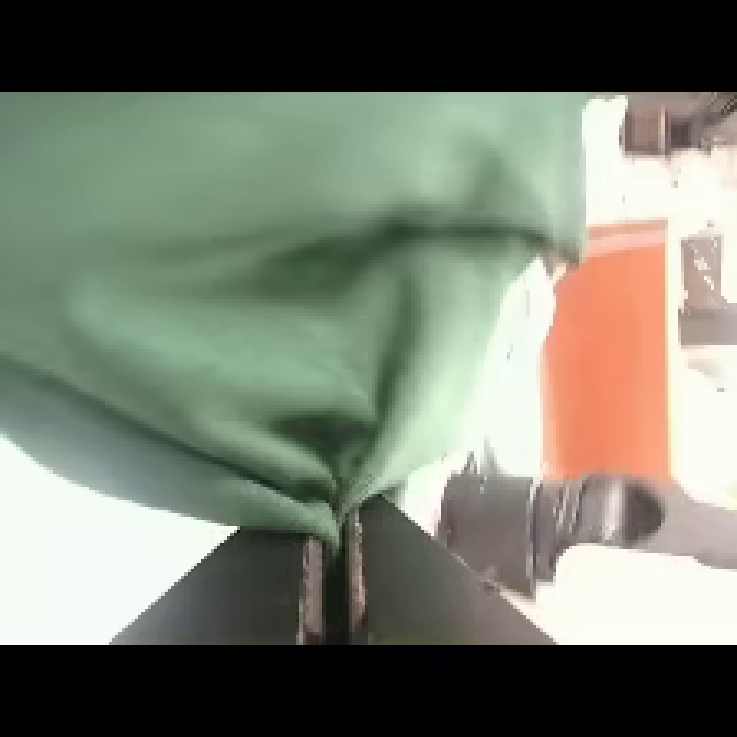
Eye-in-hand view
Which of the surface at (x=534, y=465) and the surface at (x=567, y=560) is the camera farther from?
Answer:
It would be the surface at (x=534, y=465).
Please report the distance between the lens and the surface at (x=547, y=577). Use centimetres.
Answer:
Roughly 56.6 cm.
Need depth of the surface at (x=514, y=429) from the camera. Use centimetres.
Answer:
I'd say 75.3 cm.
